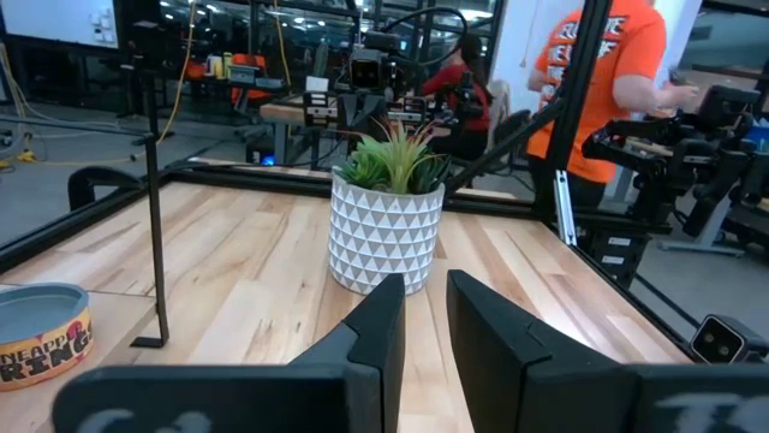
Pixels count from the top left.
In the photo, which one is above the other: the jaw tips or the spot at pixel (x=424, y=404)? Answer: The jaw tips
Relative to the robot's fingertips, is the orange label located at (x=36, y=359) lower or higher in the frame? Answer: Lower
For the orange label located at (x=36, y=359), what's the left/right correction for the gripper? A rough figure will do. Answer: Left: 21 centimeters
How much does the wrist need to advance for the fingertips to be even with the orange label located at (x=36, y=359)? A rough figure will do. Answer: 9 centimeters
